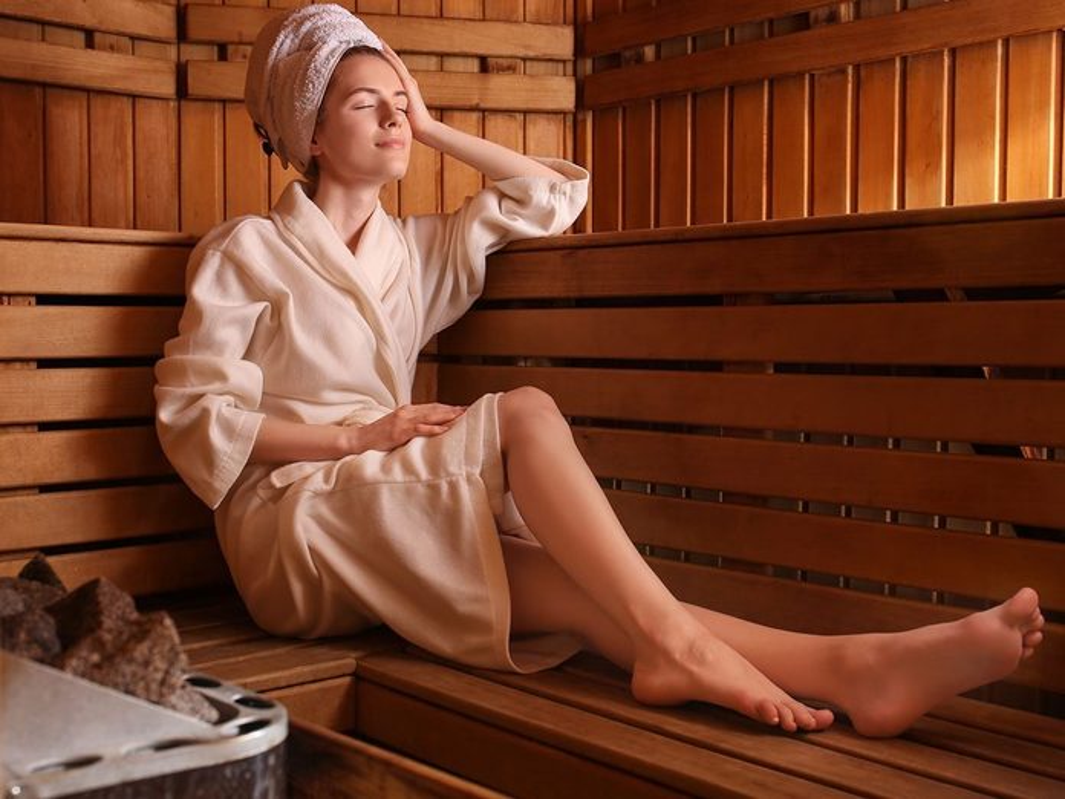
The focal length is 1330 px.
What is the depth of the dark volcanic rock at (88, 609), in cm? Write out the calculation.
Edge pixels: (57, 634), (133, 599)
Actual span ≈ 7.9 cm
Span in pixels = √((133 - 57)² + (634 - 599)²) = 84 px
Distance = focal length × actual span / span in pixels = 1330 × 7.9 / 84 = 125.1 cm
